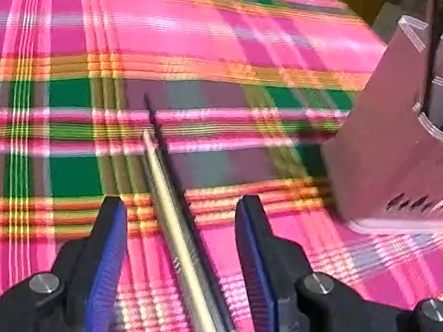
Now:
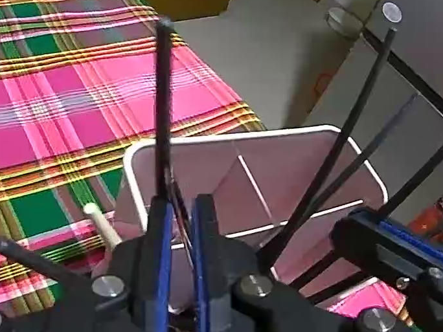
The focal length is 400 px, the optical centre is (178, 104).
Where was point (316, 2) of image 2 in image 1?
hidden
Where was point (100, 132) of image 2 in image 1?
[320, 63]
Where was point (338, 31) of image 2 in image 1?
out of view
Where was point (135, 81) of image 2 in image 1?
[338, 40]
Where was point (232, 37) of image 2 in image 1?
hidden
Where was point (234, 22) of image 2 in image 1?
hidden
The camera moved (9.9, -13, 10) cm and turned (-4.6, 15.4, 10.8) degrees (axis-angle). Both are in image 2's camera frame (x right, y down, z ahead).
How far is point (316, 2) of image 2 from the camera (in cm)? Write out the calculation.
In image 1: hidden, so can't triangulate
Depth: about 286.2 cm
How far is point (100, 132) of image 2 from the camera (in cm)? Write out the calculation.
In image 1: (320, 63)
Lens distortion: too large to triangulate
Depth: about 36.7 cm
